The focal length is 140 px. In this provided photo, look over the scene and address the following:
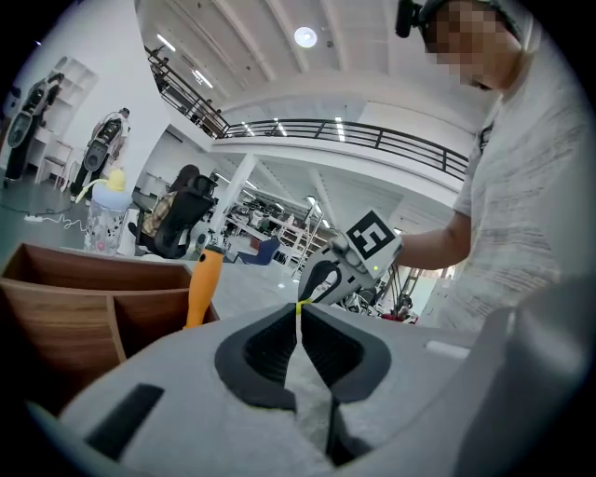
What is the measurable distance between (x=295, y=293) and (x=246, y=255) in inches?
62.51

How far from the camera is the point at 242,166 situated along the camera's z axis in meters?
3.130

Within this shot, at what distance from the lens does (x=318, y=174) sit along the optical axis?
10.283 ft

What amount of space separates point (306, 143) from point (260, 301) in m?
2.823

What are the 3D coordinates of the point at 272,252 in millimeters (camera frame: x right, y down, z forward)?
(-423, 302, 2194)

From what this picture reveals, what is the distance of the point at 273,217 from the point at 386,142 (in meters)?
2.636

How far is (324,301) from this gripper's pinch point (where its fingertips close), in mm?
125

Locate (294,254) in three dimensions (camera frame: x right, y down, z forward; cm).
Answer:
(-8.1, 39.4, 262.4)

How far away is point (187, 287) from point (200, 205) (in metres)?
1.249

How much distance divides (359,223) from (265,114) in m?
5.259

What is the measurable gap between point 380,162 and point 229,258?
3.322 metres

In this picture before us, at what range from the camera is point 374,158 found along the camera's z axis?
1896 mm

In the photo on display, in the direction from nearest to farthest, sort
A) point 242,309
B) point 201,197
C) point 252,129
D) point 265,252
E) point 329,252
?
point 329,252 < point 242,309 < point 201,197 < point 265,252 < point 252,129

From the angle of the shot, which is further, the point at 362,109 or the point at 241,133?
the point at 241,133

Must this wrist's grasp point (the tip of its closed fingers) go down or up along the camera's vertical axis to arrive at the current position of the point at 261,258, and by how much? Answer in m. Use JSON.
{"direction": "down", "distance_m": 0.343}

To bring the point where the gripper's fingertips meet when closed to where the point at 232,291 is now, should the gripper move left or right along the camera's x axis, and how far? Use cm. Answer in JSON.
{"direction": "left", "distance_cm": 25.4}

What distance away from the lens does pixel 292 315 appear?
0.309ft

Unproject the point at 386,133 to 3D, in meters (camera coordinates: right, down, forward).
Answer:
(1.740, -1.989, 2.169)

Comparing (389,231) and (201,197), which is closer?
(389,231)

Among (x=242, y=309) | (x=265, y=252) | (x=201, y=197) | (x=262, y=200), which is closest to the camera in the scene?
(x=242, y=309)

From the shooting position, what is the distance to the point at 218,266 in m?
0.128

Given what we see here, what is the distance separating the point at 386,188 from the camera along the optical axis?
1990mm

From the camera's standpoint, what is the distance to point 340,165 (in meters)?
2.152

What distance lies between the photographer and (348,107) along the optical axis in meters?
2.749

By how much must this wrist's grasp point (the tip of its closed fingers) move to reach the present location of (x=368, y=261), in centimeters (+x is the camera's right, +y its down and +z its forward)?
(8.5, -1.6, 6.6)

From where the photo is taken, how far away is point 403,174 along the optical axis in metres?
1.731

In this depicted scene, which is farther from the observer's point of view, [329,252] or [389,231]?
[329,252]
